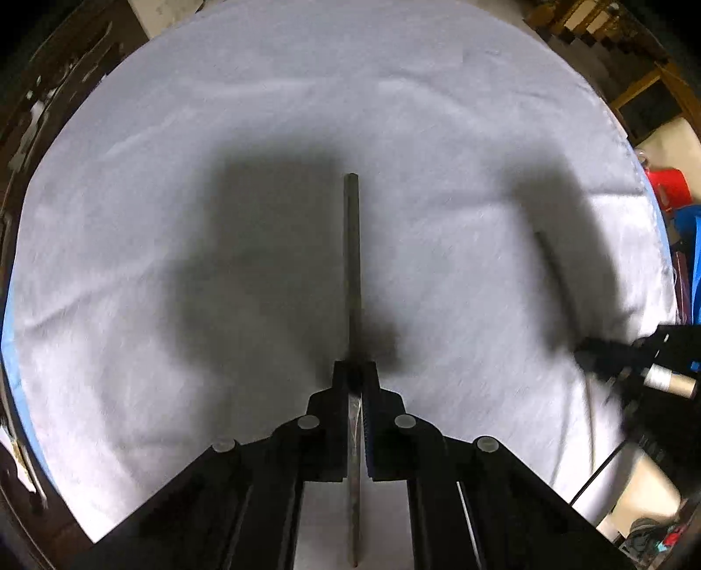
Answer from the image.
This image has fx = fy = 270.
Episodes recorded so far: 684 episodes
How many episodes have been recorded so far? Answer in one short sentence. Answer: So far, 684 episodes have been recorded.
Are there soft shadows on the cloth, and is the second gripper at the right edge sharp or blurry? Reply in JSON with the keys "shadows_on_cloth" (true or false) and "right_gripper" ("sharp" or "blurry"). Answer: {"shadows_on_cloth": true, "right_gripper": "blurry"}
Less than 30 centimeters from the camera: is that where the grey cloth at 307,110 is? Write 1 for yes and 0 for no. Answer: 1
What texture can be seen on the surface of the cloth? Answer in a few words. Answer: Soft wrinkles and creases
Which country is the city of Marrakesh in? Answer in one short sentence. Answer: Marrakesh is in Morocco.
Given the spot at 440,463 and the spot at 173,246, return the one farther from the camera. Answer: the spot at 173,246
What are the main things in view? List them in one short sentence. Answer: There is a grey cloth, a thin stick held in a black gripper, another dark robotic arm on the right, and some red and blue items at the edge.
